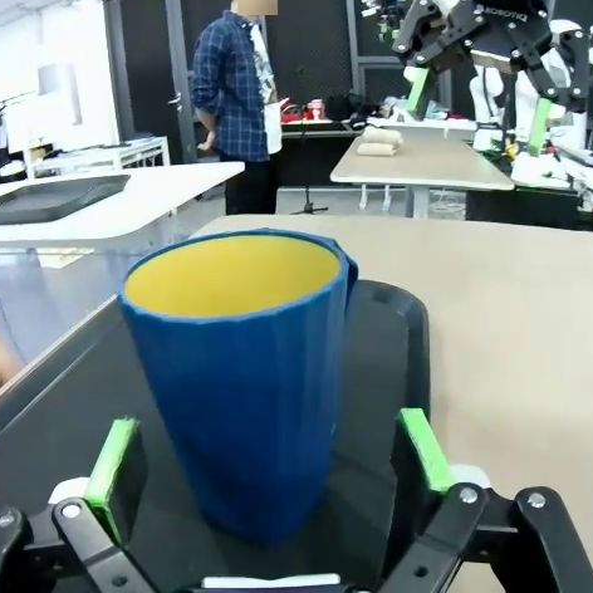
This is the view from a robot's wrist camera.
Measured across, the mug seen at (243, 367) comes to 0.071 m.
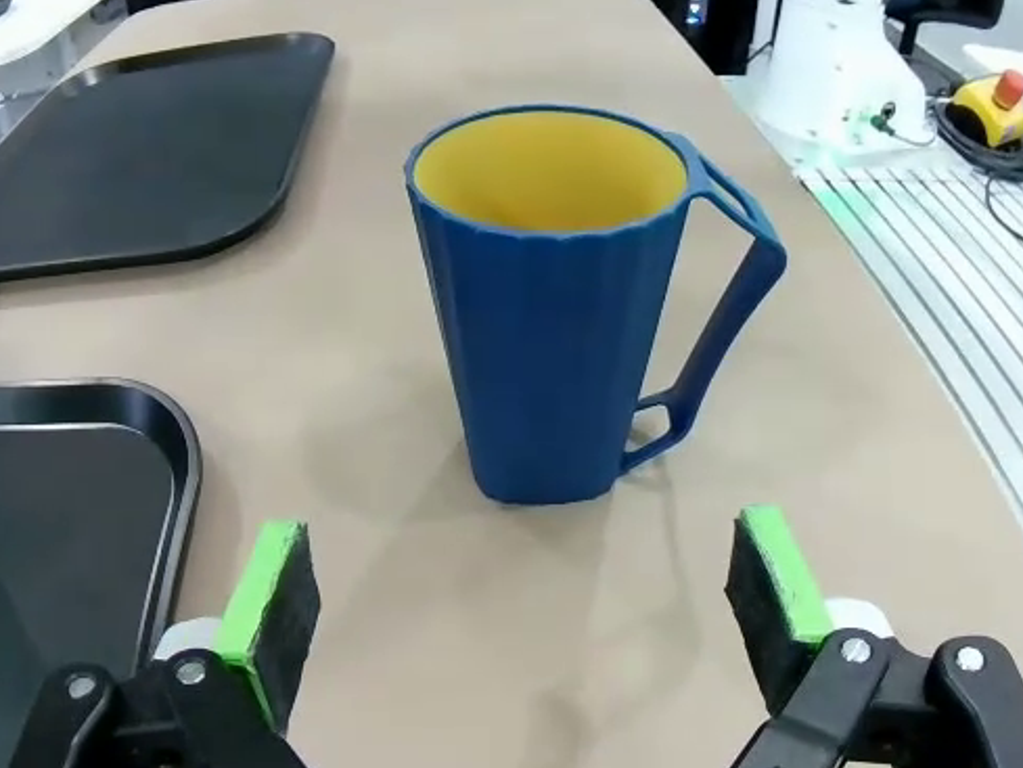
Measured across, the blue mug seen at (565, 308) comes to 0.103 m.
